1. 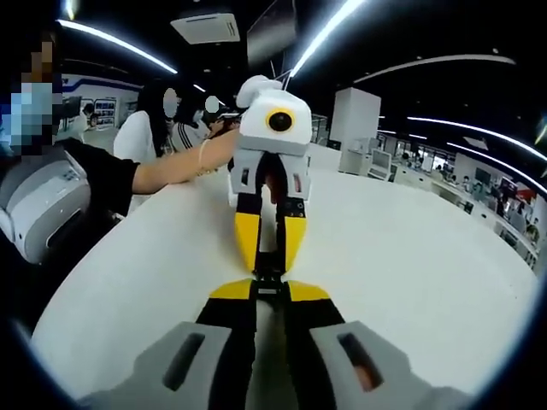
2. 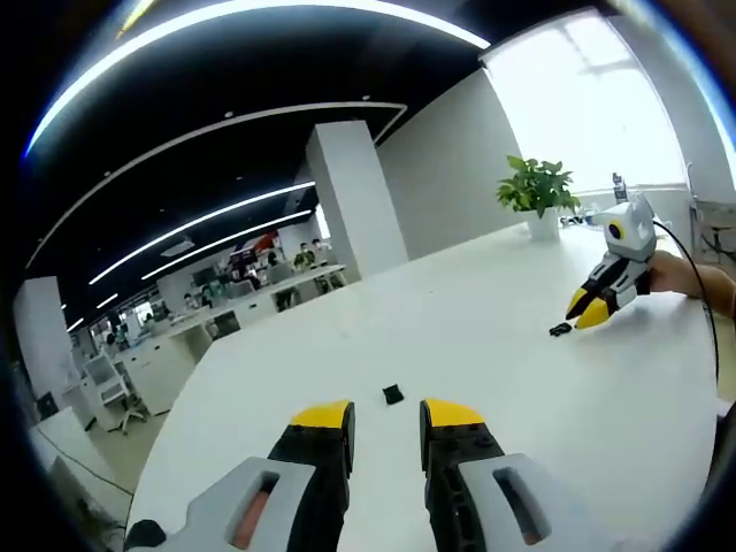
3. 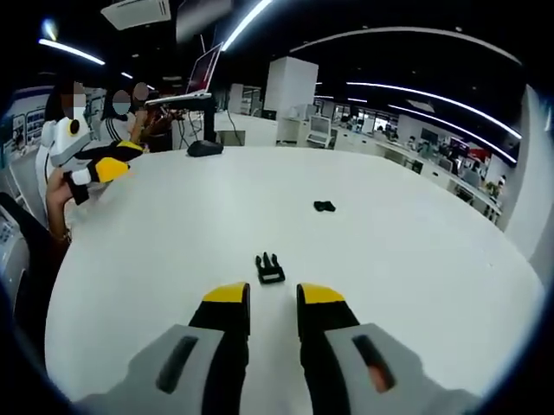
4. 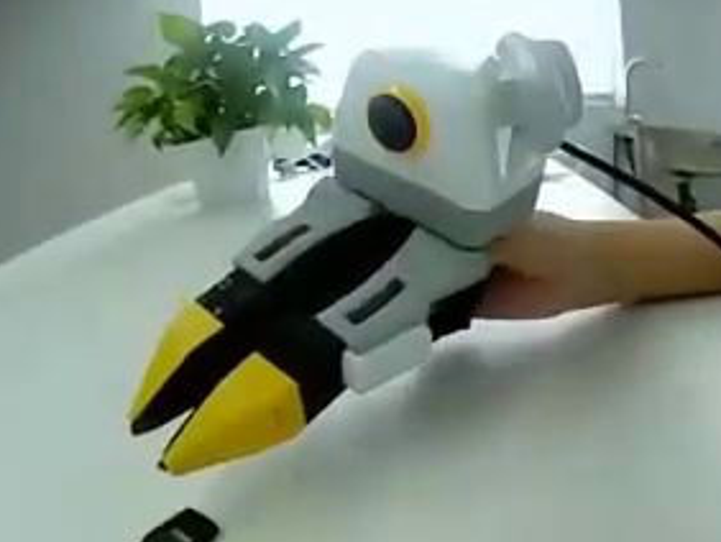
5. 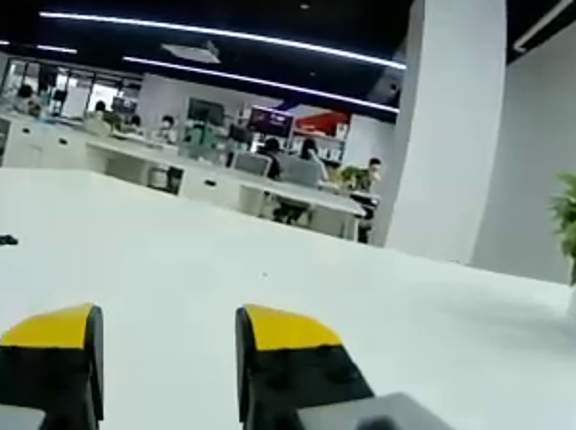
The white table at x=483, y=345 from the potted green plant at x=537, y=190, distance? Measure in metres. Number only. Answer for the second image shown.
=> 0.782
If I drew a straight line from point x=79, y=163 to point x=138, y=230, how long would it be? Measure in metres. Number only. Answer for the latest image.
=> 2.458
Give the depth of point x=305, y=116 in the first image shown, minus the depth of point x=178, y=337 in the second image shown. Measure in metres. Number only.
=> -1.621
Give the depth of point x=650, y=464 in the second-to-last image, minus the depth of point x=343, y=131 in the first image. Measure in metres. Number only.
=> -4.089
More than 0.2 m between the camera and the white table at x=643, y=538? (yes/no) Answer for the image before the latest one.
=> no
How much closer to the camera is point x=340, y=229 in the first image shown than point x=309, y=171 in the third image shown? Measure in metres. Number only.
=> 0.166
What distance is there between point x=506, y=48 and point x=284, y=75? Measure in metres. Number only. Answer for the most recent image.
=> 2.872
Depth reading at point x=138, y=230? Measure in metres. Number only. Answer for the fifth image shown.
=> 0.707
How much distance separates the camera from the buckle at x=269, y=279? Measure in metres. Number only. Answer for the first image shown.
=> 0.144
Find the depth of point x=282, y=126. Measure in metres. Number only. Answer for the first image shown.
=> 0.168
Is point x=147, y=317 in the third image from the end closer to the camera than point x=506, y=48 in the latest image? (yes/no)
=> yes
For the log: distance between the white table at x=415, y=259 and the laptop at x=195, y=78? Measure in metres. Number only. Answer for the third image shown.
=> 1.045
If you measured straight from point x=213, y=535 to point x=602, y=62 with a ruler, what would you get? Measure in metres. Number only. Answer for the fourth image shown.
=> 2.453
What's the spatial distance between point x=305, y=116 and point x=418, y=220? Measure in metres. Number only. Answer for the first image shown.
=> 0.356
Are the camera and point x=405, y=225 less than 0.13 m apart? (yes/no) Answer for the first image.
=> no
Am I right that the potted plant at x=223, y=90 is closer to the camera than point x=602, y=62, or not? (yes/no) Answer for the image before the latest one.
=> yes
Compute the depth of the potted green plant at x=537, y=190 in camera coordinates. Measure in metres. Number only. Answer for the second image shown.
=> 0.733
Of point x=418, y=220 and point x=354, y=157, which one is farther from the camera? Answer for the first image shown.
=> point x=354, y=157
